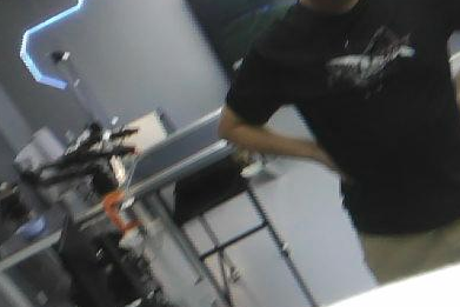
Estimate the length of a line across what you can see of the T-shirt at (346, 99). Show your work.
Actual size ≈ 49.1 cm
Edges: (227, 97), (455, 101)
Size in pixels = √((455 - 227)² + (101 - 97)²) = 228 px
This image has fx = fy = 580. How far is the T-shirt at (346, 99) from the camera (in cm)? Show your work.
Depth = focal length × actual size / size in pixels = 580 × 49.1 / 228 = 124.9 cm
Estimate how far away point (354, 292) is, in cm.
296.7
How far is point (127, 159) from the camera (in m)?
3.10
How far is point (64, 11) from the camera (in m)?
4.89
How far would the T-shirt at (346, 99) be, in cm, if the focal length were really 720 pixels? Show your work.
Depth = focal length × actual size / size in pixels = 720 × 49.1 / 228 = 155.1 cm
